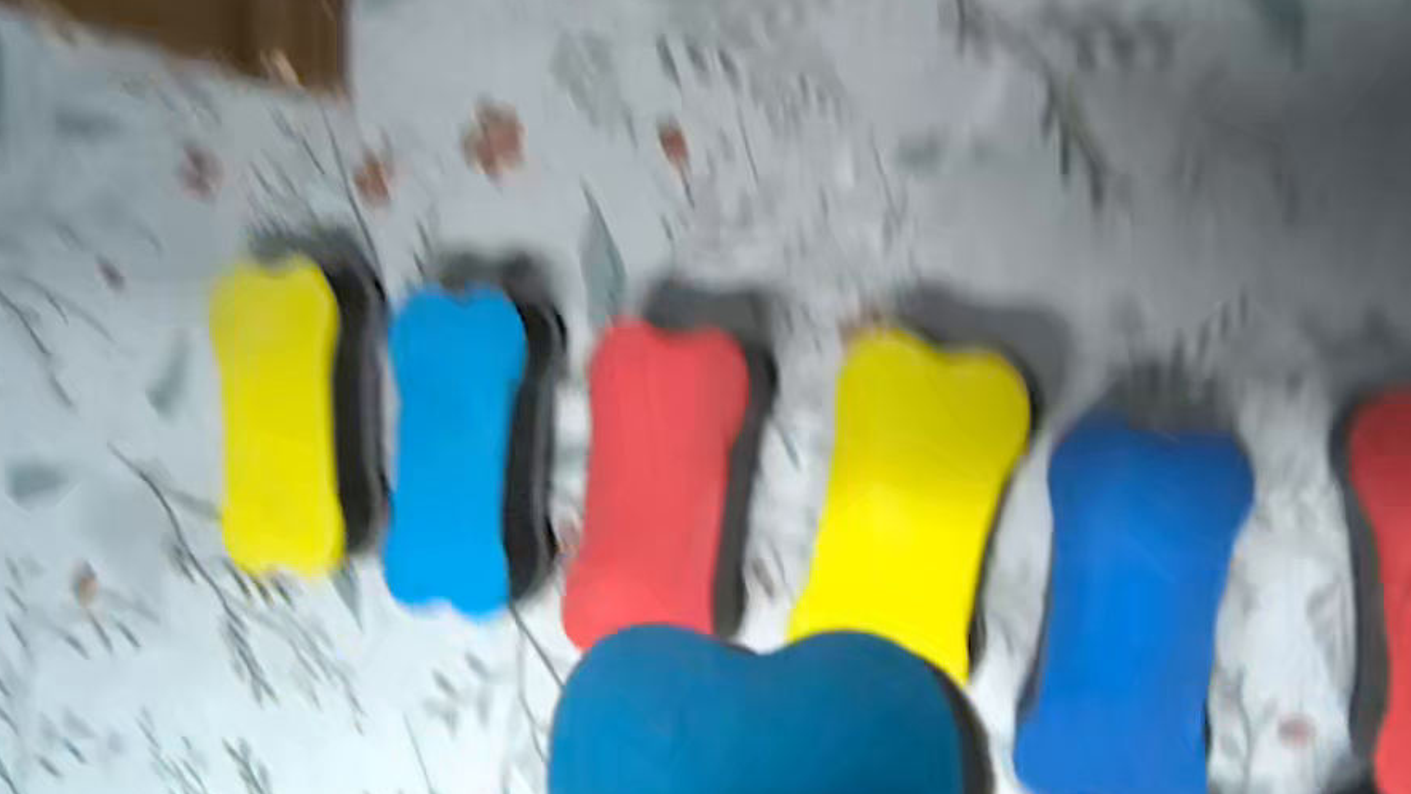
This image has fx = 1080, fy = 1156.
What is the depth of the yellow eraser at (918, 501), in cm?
21.5
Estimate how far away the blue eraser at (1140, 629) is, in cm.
19.2
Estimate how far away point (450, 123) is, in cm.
27.0
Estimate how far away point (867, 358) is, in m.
0.215
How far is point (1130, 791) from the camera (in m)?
0.202
